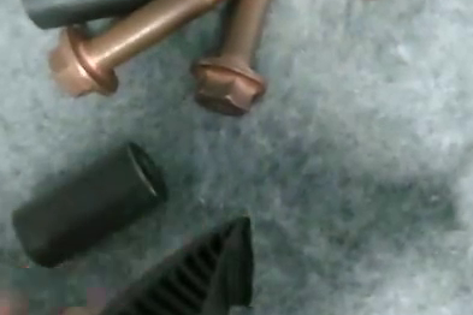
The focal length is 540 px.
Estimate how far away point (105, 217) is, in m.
0.133
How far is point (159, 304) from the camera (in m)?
0.096
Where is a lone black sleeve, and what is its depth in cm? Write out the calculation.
Pixel: (87, 202)
Edge pixels: (71, 176), (109, 236)
Size in the image = √((109 - 71)² + (236 - 176)²) = 71 px
Real size ≈ 1.8 cm
Distance = focal length × real size / size in the image = 540 × 1.8 / 71 = 13.7 cm
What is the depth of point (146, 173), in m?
0.136
